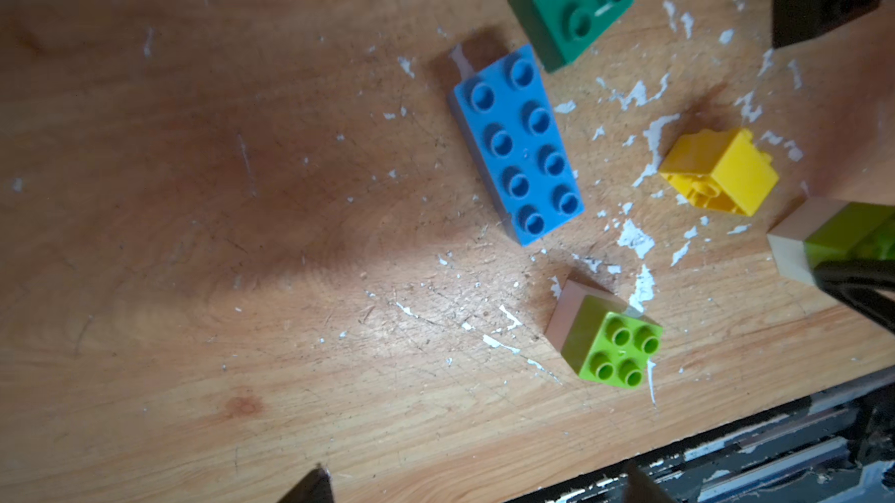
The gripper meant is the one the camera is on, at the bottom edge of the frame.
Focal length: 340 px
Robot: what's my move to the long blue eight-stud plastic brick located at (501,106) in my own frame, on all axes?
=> Move the gripper 0.4 inches right, 3.5 inches up and 3.1 inches forward.
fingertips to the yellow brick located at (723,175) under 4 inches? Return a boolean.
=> False
